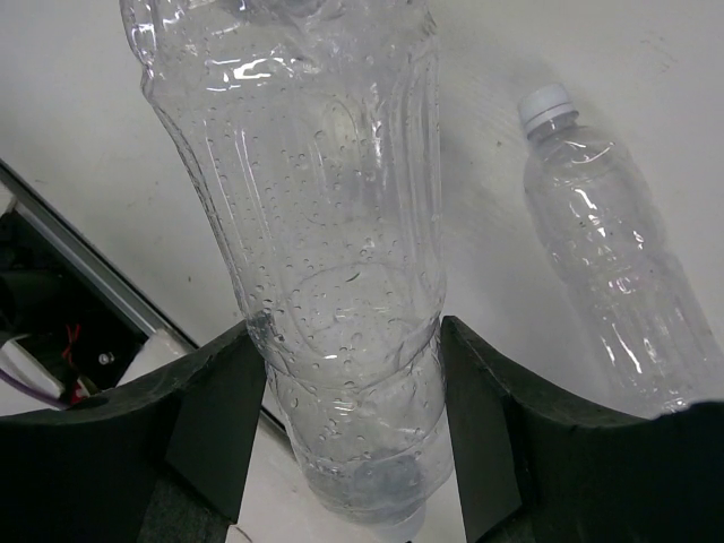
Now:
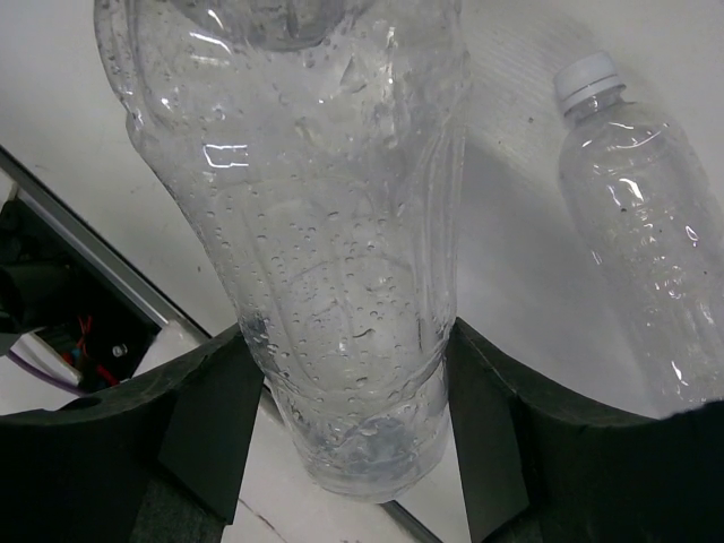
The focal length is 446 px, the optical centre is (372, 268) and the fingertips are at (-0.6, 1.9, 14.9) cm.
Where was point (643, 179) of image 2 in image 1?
[595, 189]
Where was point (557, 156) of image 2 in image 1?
[522, 175]
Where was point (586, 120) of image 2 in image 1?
[545, 140]
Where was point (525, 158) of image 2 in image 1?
[495, 177]
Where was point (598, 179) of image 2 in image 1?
[558, 190]
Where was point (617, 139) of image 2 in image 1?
[572, 156]
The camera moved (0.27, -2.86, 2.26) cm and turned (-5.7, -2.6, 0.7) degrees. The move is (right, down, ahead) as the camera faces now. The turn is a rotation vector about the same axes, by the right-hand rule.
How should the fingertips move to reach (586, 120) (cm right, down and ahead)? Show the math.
In image 1: (545, 140)
Lens distortion: small
With the camera's turn undone = (545, 140) rotated by (5.7, 2.6, -0.7) degrees = (573, 85)
Shift in y = 85 - 120 = -35 px
Pixels from centre = 85 - 268 = -183 px
Depth = (focal length × move down - pixels from centre × move ahead) / shift = (446 × (-2.86) - (-183) × 2.26) / (-35) = (-1275.56 - (-413.58)) / (-35) = -861.98 / (-35) = 24.6 cm
Right of the camera ≈ 12.0 cm
Down from the camera ≈ -8.3 cm
Offset = (right, down, depth) - fingertips = (12.0, -8.3, 24.6) - (-0.6, 1.9, 14.9) = (12.6, -10.2, 9.7) cm
Between the fingers? no
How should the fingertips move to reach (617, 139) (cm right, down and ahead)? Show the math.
In image 1: (572, 156)
Lens distortion: small
With the camera's turn undone = (572, 156) rotated by (5.7, 2.6, -0.7) degrees = (602, 102)
Shift in y = 102 - 139 = -37 px
Pixels from centre = 102 - 268 = -166 px
Depth = (focal length × move down - pixels from centre × move ahead) / shift = (446 × (-2.86) - (-166) × 2.26) / (-37) = (-1275.56 - (-375.16)) / (-37) = -900.4 / (-37) = 24.3 cm
Right of the camera ≈ 13.5 cm
Down from the camera ≈ -7.1 cm
Offset = (right, down, depth) - fingertips = (13.5, -7.1, 24.3) - (-0.6, 1.9, 14.9) = (14.1, -9.0, 9.4) cm
Between the fingers? no
